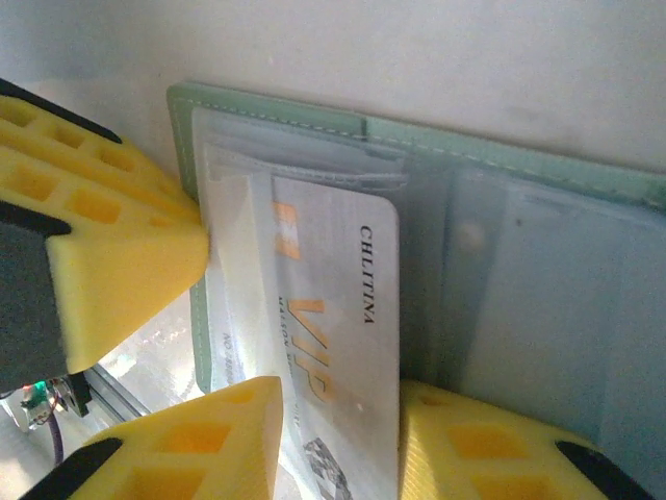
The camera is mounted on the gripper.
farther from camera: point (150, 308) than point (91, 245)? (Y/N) Y
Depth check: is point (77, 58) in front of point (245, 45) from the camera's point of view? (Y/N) N
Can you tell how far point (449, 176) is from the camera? 6.8 cm
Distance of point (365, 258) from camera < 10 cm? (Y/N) Y
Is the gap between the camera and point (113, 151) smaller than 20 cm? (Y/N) Y
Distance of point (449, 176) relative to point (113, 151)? 9.1 cm
